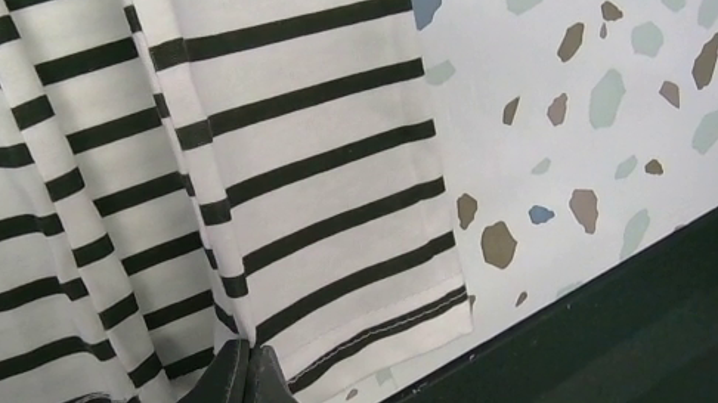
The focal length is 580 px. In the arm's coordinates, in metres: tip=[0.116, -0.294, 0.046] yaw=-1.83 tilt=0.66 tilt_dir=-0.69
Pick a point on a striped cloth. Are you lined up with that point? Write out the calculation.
Striped cloth: at (115, 138)
Going straight down, the gripper lands at: (219, 312)
Gap right in the image: about -0.028 m
Gap up in the image: about 0.052 m
Image right, in the arm's axes = (cos(yaw), sin(yaw)) = (cos(-1.83), sin(-1.83)) = (-0.256, -0.967)
Image up, in the arm's axes = (-sin(yaw), cos(yaw)) = (0.967, -0.256)
Move = gap right * image right + gap up * image up = -0.028 * (-0.256, -0.967) + 0.052 * (0.967, -0.256) = (0.057, 0.014) m
New position = tip + move = (0.116, -0.294) + (0.057, 0.014) = (0.173, -0.280) m
Distance to move = sqrt(0.057^2 + 0.014^2) = 0.059 m
Lined up (within 0.02 m)? 0.059 >= 0.02, so no
